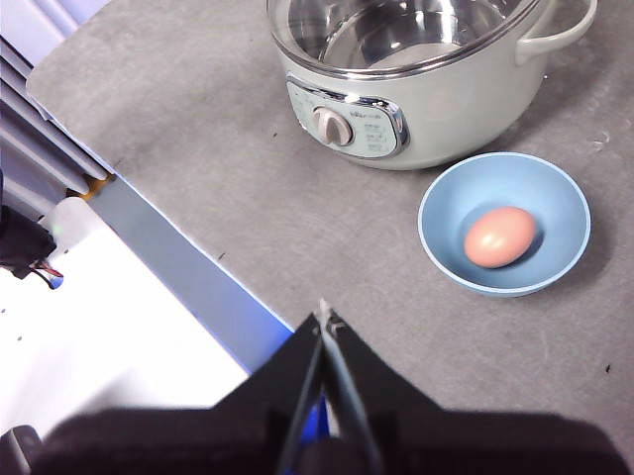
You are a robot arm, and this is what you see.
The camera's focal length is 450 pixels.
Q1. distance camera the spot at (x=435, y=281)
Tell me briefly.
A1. Roughly 384 mm.

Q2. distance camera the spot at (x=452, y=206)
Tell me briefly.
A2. Roughly 378 mm.

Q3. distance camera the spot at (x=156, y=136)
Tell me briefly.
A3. Roughly 571 mm.

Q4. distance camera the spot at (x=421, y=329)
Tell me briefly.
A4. Roughly 368 mm.

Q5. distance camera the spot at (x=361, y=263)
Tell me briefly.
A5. Roughly 411 mm.

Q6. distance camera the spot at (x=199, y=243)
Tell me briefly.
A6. Roughly 471 mm.

